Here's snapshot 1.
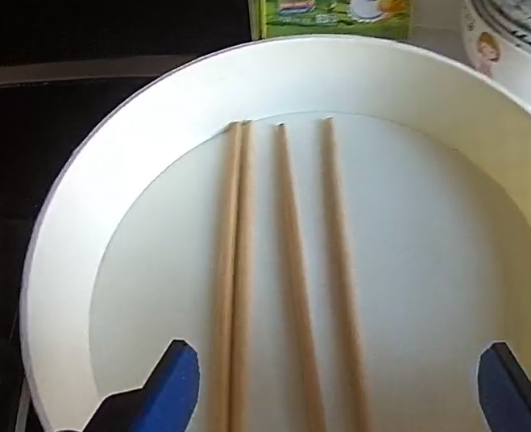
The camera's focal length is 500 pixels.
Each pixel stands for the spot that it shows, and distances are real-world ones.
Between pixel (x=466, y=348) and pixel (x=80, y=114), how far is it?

32.7 centimeters

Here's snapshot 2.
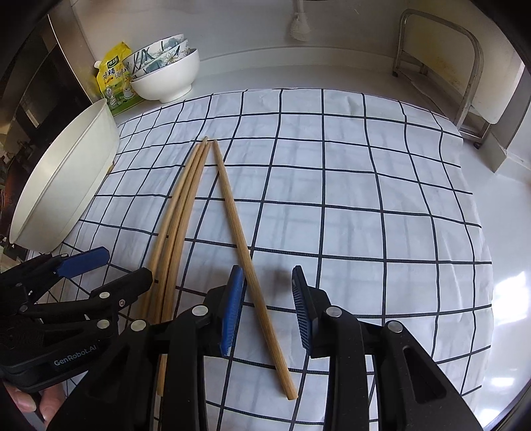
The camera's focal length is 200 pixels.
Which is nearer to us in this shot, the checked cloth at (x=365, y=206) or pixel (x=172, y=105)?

the checked cloth at (x=365, y=206)

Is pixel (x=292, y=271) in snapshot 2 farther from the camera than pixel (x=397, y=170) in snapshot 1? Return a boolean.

false

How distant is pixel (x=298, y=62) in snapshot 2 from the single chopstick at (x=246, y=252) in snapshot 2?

38.0 centimeters

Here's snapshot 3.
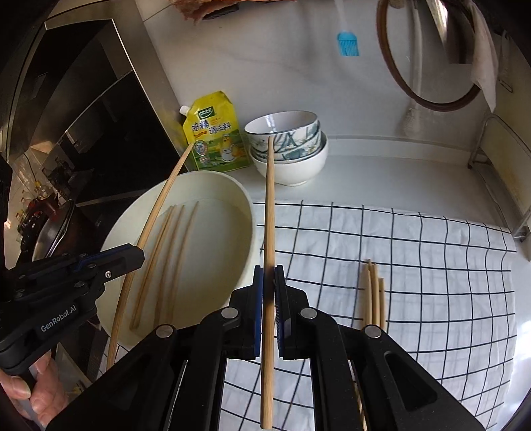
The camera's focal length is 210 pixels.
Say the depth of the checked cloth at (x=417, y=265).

22.3 centimeters

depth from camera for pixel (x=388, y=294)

21.3 centimeters

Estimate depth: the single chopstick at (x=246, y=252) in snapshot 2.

14.1 centimeters

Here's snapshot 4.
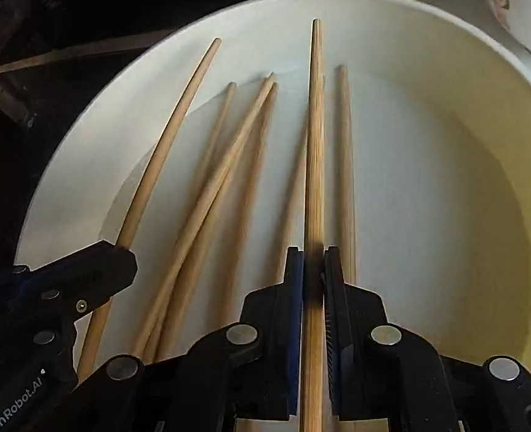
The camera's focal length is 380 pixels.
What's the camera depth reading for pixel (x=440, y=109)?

18.5 centimeters

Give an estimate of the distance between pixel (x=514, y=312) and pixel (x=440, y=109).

11.4 centimeters

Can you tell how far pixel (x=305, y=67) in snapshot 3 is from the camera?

28.8 centimeters

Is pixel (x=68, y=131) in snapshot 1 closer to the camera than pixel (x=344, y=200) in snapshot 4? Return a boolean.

false

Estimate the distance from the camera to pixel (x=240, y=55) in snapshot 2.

29.4 centimeters

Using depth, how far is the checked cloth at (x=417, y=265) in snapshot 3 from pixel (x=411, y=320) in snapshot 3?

7.9 centimeters

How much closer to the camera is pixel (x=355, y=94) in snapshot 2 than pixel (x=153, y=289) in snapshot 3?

9.0 centimeters

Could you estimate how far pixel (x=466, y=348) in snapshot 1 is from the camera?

23.4 centimeters

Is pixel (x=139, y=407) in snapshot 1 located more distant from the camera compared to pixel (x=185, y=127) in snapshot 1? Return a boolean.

false

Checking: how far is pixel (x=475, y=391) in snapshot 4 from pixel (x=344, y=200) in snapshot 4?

13.1 centimeters

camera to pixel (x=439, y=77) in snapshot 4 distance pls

17.2 centimeters

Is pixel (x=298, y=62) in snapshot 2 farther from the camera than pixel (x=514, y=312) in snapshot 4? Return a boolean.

true

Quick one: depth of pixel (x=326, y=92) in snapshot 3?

31.8 centimeters

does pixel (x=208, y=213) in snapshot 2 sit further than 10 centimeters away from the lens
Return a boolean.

true

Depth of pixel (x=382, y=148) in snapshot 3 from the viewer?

36.5 centimeters

